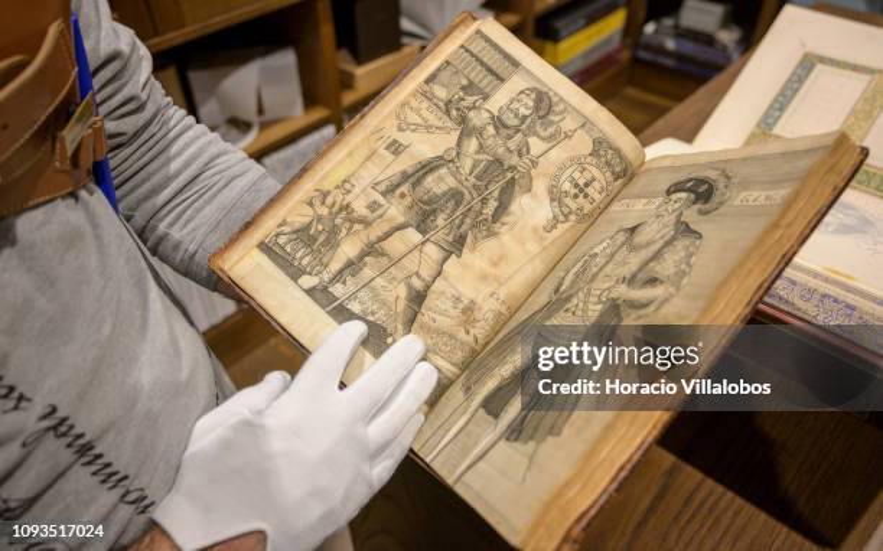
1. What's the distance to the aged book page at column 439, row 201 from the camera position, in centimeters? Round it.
68
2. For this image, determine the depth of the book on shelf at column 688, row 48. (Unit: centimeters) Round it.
178
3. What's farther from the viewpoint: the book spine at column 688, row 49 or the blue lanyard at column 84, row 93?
book spine
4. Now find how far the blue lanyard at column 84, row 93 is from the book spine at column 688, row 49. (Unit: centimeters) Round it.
147
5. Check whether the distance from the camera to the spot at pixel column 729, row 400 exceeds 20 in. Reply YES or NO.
YES
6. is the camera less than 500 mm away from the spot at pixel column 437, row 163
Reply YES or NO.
NO
